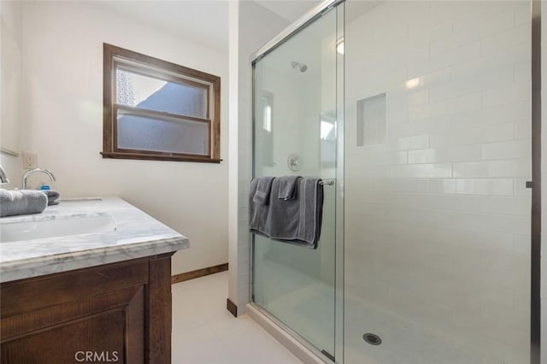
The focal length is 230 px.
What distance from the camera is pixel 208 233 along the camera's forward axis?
2.35 m

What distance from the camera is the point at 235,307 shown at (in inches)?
66.4

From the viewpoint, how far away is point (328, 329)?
1.32 m

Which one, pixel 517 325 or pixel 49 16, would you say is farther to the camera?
pixel 49 16

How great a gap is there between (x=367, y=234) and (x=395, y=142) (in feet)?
2.41

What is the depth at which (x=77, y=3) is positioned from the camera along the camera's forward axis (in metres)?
1.71

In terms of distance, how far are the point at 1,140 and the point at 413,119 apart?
237cm

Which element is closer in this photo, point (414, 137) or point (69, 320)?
point (69, 320)

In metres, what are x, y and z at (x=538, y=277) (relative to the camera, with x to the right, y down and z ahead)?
(0.80, 0.29, 0.71)

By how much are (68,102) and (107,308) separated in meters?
1.82

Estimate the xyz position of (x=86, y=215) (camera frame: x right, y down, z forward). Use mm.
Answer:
(-782, 141, 983)

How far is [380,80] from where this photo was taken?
1.79 m

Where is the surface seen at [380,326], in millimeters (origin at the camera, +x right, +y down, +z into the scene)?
(704, 951, 1541)

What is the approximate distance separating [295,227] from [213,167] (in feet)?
4.26

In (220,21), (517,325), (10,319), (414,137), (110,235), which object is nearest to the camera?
(10,319)

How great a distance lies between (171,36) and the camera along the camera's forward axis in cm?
211

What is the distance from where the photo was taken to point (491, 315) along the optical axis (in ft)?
4.23

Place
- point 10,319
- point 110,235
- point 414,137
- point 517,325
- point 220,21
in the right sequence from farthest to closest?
1. point 220,21
2. point 414,137
3. point 517,325
4. point 110,235
5. point 10,319

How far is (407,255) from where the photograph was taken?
1645mm

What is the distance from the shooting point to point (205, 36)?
2.14 metres

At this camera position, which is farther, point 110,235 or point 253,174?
point 253,174

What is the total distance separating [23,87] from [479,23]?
9.29 feet

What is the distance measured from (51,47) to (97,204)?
4.02 feet
